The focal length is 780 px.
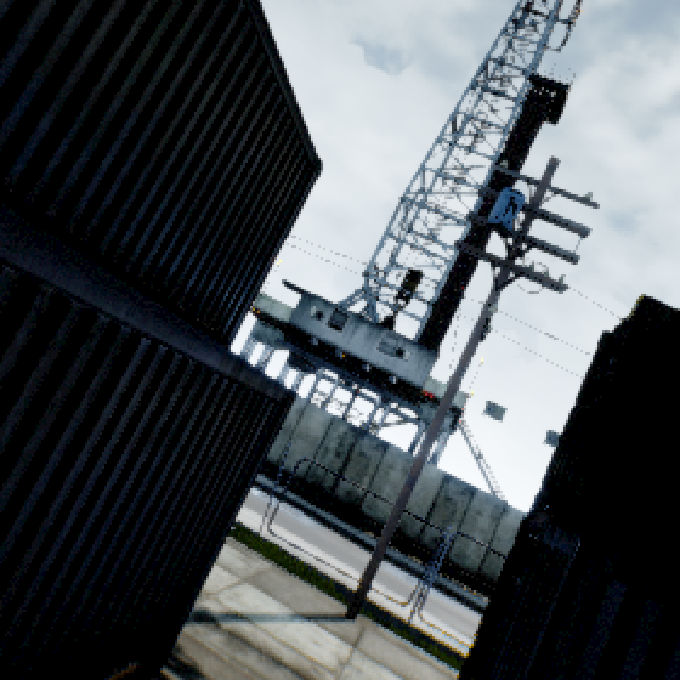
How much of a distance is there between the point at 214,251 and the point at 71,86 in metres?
3.75

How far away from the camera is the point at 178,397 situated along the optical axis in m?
5.45

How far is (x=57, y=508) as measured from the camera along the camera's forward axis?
14.4 ft

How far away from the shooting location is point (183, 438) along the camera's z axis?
588 centimetres

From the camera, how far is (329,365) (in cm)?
3798

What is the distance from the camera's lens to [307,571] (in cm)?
1751

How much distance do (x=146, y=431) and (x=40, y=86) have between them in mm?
2348

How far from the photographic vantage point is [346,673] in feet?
38.1

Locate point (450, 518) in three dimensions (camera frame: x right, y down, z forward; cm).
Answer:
(414, 656, 3142)

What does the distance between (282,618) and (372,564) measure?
2.97 meters

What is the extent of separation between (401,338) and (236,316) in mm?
26487

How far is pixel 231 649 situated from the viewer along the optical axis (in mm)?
9994

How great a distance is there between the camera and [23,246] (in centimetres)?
297

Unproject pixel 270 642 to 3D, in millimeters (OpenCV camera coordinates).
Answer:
(-962, 3954, 11133)

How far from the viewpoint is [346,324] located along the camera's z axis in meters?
36.8

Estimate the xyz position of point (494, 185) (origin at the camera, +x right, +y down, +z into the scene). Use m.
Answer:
(8.42, -8.65, 42.41)
